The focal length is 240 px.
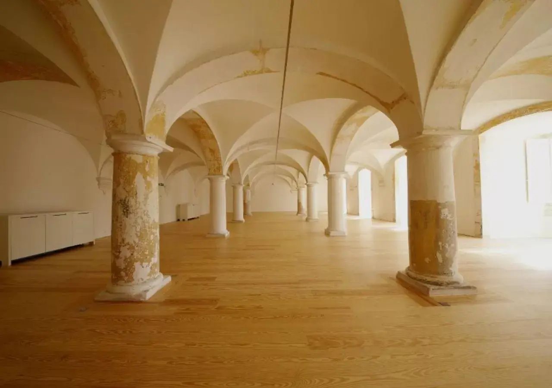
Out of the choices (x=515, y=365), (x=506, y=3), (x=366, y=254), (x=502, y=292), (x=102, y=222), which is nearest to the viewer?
(x=515, y=365)

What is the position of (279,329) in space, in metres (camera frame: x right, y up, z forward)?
(0.04, -1.35, 2.40)

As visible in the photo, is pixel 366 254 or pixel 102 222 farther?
pixel 102 222

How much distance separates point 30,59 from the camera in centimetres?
345

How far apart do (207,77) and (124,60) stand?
46.9 inches

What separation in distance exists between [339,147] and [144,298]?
6.56m

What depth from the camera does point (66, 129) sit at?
688cm

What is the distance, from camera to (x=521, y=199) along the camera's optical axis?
786 cm

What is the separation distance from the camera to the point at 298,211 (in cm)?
1925

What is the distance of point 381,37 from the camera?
3184mm

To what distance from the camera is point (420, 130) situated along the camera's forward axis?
10.9 ft

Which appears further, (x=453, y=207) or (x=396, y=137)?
(x=396, y=137)

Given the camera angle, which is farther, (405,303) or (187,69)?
(187,69)

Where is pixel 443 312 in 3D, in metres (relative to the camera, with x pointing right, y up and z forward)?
(1.89, -1.34, 2.72)

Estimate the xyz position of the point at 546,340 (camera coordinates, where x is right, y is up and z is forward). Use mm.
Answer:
(2457, -1332, 2189)

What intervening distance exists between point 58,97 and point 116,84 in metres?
3.59

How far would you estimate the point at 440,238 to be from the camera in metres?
3.28

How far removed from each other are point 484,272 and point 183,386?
4887mm

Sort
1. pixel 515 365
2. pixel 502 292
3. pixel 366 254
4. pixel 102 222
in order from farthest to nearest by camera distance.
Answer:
pixel 102 222 > pixel 366 254 > pixel 502 292 > pixel 515 365

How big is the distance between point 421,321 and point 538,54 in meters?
4.45

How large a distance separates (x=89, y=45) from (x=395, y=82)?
395 cm

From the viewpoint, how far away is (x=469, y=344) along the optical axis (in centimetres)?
214

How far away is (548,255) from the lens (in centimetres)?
534
